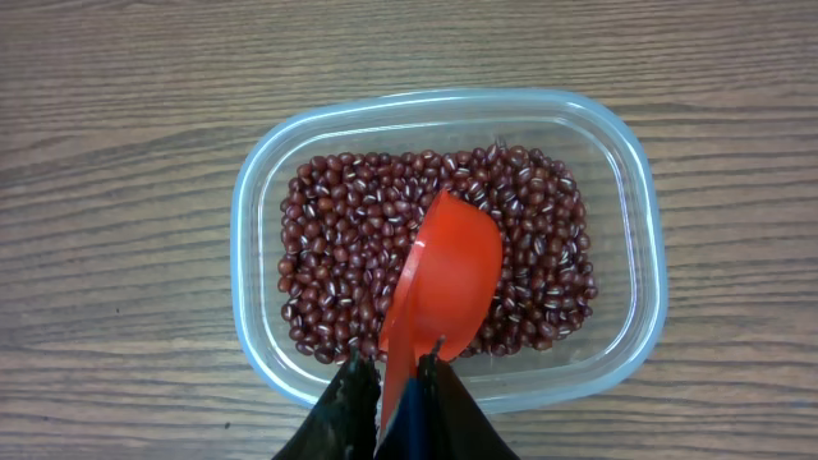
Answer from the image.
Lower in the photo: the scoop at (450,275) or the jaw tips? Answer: The jaw tips.
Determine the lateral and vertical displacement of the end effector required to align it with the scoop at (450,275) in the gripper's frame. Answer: Right by 0.5 inches; up by 0.1 inches.
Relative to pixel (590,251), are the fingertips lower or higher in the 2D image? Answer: Lower.
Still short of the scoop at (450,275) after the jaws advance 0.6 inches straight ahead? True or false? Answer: True.
